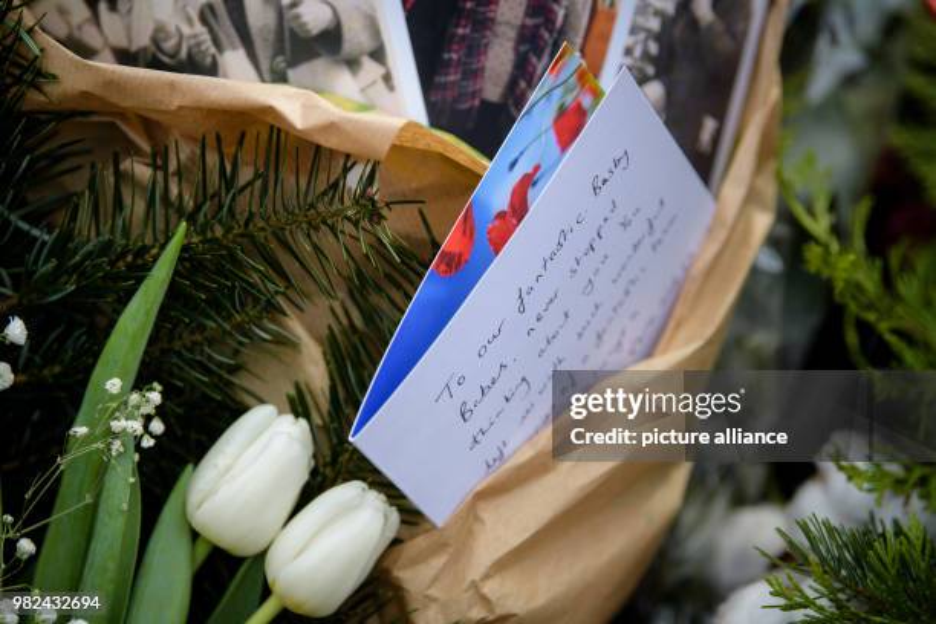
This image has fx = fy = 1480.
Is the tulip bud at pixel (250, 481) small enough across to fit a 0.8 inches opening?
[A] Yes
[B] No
B
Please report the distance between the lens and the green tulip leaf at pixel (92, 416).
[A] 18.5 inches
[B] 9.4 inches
A
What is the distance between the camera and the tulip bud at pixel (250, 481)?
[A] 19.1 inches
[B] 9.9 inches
A
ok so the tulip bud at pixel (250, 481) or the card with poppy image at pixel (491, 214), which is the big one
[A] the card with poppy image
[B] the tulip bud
A
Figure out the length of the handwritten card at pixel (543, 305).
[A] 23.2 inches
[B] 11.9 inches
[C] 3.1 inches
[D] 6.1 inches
D
